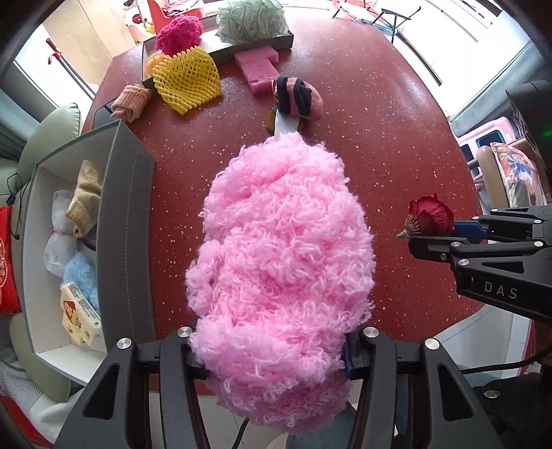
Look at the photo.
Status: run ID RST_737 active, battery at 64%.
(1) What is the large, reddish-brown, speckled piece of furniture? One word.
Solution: Table
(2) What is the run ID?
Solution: The run ID is RST_737.
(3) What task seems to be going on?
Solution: Sorting soft items into boxes
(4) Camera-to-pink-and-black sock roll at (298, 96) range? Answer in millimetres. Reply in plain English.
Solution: 212 mm or so.
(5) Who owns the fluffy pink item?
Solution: The photo can't tell me who owns it.
